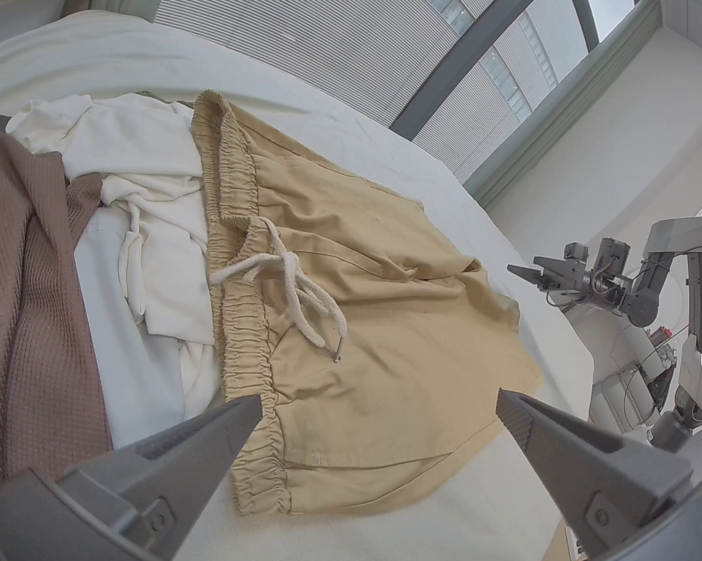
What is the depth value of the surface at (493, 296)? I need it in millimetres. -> 368 millimeters.
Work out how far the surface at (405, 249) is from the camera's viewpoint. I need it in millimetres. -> 313 millimeters.
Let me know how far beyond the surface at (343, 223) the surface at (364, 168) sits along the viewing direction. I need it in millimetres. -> 277 millimeters.
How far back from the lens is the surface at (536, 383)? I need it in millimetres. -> 355 millimeters.
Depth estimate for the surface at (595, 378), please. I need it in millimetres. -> 1588 millimeters.
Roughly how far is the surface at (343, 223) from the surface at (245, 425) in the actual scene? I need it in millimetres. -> 183 millimeters.
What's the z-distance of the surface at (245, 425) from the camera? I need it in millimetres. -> 82 millimeters.
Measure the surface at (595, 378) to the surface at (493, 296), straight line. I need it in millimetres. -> 2482 millimeters.
